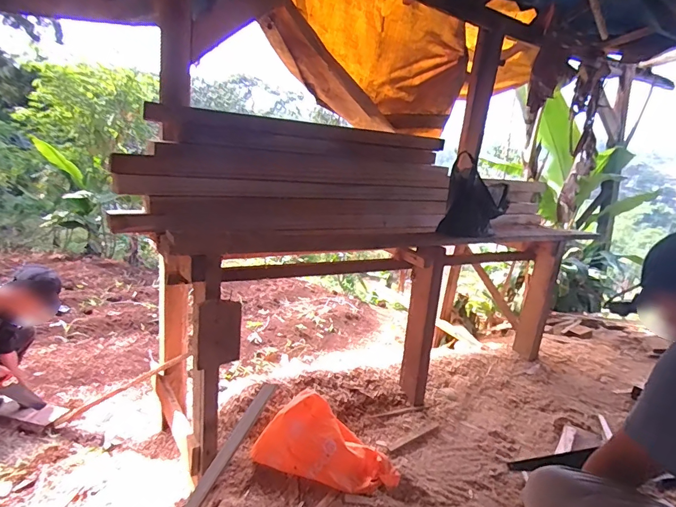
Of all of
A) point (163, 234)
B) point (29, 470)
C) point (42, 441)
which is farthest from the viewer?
point (42, 441)

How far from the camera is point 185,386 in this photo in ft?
5.392

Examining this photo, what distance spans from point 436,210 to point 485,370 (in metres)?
0.837

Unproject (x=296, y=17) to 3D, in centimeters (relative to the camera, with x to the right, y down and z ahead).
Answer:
(-18.2, -102.7, 177.8)

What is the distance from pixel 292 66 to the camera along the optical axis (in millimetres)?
1877

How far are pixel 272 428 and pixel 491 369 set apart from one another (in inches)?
47.29

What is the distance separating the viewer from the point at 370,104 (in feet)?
6.877

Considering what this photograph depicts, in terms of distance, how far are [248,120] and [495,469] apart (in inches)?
60.44

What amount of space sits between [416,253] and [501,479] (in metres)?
0.821

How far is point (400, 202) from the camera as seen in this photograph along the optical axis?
1.756 metres

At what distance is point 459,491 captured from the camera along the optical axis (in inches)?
50.21

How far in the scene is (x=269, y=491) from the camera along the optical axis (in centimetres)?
120.6

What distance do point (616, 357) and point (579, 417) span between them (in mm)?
949

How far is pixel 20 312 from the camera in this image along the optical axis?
7.062 feet

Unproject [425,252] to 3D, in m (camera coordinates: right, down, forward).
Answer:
(0.342, -0.005, 1.598)

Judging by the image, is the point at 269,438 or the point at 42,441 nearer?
the point at 269,438

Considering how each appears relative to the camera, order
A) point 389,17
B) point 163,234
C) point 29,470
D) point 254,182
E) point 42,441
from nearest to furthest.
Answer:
point 163,234, point 254,182, point 29,470, point 42,441, point 389,17

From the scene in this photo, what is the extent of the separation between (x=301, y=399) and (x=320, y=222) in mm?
642

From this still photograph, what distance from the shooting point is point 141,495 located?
129.4cm

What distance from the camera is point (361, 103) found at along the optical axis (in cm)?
203.8

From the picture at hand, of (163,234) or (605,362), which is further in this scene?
(605,362)

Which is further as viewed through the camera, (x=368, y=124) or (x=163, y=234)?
(x=368, y=124)

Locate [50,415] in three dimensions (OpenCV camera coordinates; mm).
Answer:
(-1539, 870, 2187)
